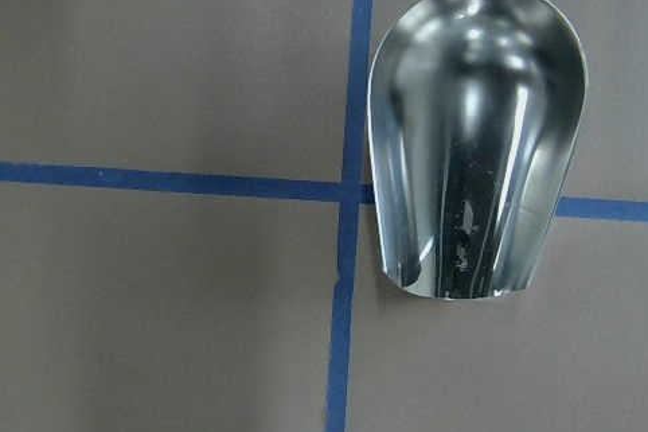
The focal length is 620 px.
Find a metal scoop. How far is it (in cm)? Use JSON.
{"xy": [475, 164], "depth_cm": 28.4}
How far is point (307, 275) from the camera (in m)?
0.310
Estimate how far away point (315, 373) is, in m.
0.308
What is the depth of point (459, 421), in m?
0.307
